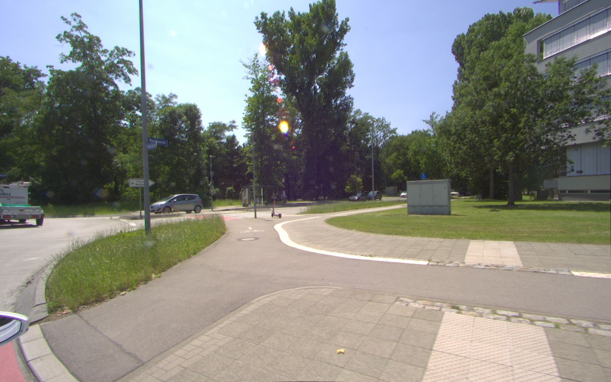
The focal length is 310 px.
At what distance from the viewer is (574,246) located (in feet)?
21.9

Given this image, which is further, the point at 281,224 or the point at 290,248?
the point at 281,224

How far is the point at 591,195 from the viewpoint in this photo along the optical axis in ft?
86.4

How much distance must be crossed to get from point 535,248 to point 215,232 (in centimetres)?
857

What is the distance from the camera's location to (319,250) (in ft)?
24.9

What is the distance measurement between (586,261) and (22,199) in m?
23.2

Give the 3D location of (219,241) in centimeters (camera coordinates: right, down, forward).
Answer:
(-267, 132, 967)

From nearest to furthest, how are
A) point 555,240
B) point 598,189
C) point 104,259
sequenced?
point 104,259
point 555,240
point 598,189

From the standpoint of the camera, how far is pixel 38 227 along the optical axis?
45.3 feet

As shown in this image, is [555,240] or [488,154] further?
[488,154]

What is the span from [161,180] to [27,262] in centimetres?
3664

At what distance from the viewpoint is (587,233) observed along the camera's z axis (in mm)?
7924

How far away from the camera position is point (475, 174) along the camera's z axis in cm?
2461

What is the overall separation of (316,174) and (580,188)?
39796mm

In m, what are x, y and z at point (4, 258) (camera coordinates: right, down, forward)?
(-7.08, 1.40, 7.34)

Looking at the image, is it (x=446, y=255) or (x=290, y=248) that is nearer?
(x=446, y=255)

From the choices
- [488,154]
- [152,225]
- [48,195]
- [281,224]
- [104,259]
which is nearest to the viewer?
[104,259]

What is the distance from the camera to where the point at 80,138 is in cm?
3330

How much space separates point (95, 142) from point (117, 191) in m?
15.4

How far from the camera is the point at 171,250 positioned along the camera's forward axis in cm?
665

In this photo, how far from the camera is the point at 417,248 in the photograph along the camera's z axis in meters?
7.24

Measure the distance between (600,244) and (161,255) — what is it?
9.40 meters

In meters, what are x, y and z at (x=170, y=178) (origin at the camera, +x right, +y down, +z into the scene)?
(-15.87, -2.07, 36.67)
